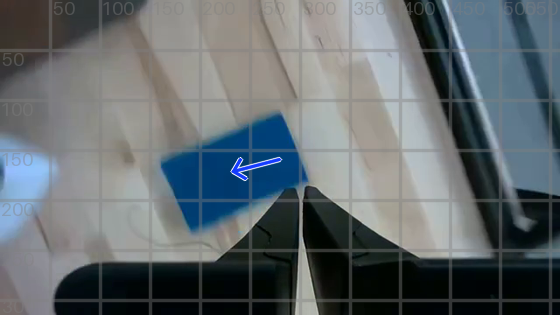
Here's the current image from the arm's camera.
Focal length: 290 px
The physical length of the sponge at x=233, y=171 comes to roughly 11.0 centimeters.
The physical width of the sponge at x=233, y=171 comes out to 6.3 centimeters.
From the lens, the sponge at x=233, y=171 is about 24.3 centimeters away.
